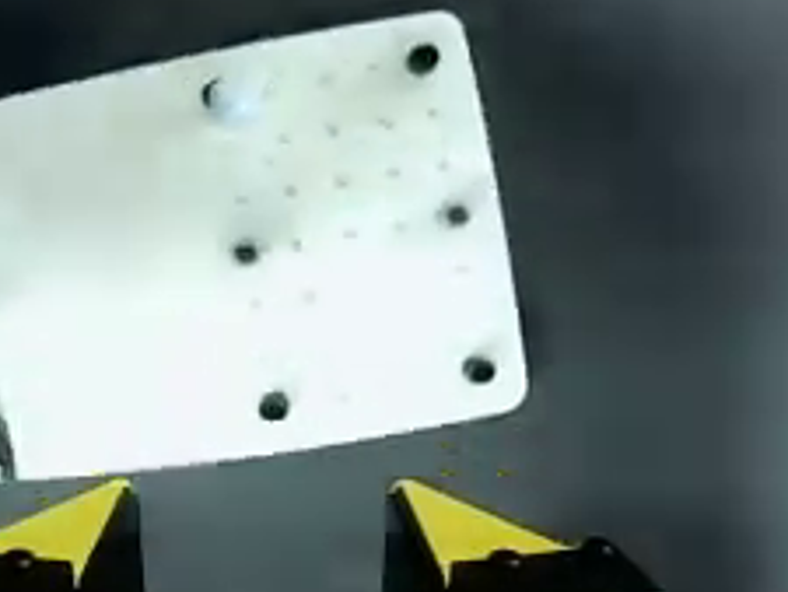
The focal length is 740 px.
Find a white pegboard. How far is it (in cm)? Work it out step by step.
Position in the image: (232, 253)
Edges: (128, 70), (197, 460)
Apparent span = sqrt((197 - 128)^2 + (460 - 70)^2) = 396 px
True span: about 15.9 cm
Depth = focal length * true span / apparent span = 740 * 15.9 / 396 = 29.7 cm
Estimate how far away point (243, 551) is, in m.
0.29
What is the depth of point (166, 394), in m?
0.29
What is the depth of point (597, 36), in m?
0.29
